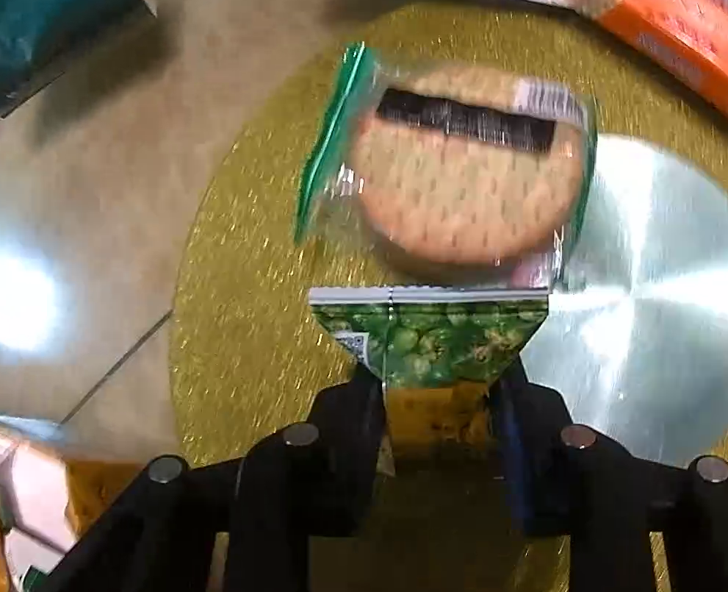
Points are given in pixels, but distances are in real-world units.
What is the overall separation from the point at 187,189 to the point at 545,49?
0.178 meters

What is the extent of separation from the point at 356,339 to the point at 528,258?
56 mm

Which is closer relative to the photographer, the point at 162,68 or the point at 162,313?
the point at 162,313

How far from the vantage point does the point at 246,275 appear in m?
0.163

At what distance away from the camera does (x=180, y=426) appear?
15.5 centimetres

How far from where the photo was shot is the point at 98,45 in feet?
0.891

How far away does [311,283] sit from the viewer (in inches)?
6.15

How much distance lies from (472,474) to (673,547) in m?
0.073

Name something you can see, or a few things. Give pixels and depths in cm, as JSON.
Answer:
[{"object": "green pea packet", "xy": [432, 340], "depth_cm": 9.3}]

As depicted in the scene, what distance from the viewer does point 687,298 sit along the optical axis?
12.0 cm

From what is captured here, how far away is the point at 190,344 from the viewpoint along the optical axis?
16.2 cm

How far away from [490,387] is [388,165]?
0.073 meters

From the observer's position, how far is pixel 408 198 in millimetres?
129

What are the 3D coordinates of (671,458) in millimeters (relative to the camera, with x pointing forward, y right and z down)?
(113, 94, 56)

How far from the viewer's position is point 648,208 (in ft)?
0.420

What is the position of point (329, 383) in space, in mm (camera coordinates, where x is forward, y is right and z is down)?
(146, -12, 29)

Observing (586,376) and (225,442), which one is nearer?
(586,376)

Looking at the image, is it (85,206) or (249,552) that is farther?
(85,206)
